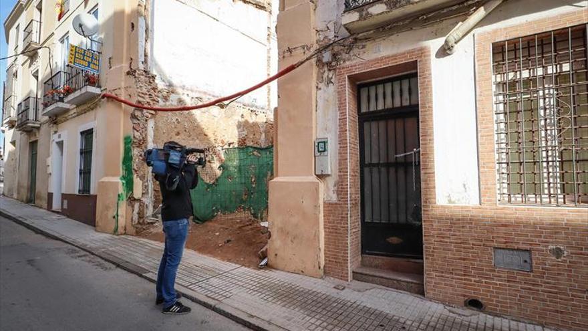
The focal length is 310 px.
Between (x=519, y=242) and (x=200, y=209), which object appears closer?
(x=519, y=242)

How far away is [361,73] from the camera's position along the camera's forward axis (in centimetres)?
495

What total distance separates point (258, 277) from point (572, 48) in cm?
526

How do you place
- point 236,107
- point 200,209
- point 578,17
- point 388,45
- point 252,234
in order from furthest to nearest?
point 236,107
point 200,209
point 252,234
point 388,45
point 578,17

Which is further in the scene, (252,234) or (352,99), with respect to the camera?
(252,234)

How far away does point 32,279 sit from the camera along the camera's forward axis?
4.90 meters

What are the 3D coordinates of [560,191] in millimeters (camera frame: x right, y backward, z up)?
(3216, -3760, -315)

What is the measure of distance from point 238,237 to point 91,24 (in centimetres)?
790

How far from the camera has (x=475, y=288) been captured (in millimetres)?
3900

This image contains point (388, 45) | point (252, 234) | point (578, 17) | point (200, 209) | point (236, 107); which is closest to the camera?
point (578, 17)

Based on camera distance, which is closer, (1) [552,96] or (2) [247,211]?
(1) [552,96]

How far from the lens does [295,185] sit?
17.3ft

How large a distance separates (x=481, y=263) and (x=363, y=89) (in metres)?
3.15

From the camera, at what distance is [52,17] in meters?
12.9

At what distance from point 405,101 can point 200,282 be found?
424 centimetres

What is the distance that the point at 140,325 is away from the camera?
3480mm

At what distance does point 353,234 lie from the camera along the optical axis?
4.99m

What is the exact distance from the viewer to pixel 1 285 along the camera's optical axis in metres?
4.58

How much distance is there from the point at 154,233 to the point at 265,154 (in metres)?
3.56

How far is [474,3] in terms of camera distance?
157 inches

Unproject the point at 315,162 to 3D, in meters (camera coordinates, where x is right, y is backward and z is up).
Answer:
(0.35, -5.21, 0.06)

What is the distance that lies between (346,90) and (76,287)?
5071mm

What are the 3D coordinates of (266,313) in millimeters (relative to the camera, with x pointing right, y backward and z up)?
(-332, -3730, -1778)
